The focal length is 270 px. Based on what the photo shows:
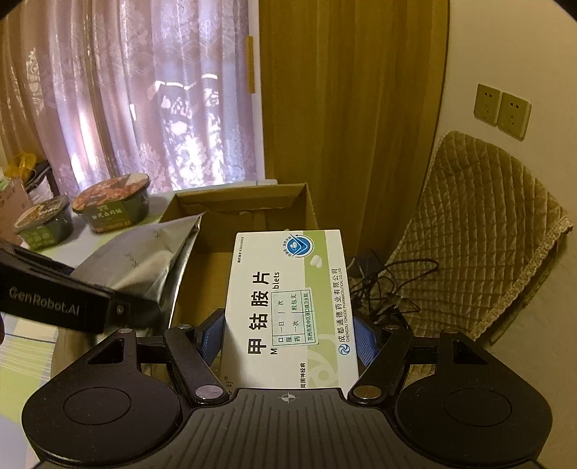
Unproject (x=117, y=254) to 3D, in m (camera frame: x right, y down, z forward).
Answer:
(-0.117, 0.003, 0.158)

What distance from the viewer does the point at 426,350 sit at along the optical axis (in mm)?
75

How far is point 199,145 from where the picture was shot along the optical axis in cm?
138.7

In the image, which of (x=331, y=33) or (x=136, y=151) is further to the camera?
(x=136, y=151)

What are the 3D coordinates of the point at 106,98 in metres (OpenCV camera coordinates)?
(-0.988, -0.823, 1.038)

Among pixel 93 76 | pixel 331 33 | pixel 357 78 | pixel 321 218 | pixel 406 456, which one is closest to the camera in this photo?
pixel 406 456

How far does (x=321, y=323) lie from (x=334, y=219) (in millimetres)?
709

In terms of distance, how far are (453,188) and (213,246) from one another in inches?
22.05

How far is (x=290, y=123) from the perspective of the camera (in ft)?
1.964

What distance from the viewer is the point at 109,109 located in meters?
1.088

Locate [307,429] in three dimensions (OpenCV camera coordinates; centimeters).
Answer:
(0.4, 3.6, 4.6)

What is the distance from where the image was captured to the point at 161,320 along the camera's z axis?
0.509 ft

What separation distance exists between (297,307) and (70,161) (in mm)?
1797

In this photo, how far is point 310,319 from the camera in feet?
0.412

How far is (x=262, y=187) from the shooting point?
0.395 meters

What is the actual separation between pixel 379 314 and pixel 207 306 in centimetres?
50.0

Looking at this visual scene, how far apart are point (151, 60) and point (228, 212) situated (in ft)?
4.160

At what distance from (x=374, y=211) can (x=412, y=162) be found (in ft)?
0.651

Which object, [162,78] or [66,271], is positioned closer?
[66,271]

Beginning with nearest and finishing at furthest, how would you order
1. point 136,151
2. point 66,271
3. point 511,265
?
point 66,271, point 511,265, point 136,151

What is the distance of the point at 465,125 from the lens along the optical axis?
1.726ft

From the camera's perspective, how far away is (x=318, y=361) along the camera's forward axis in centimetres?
11.2

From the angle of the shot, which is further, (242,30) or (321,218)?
(242,30)
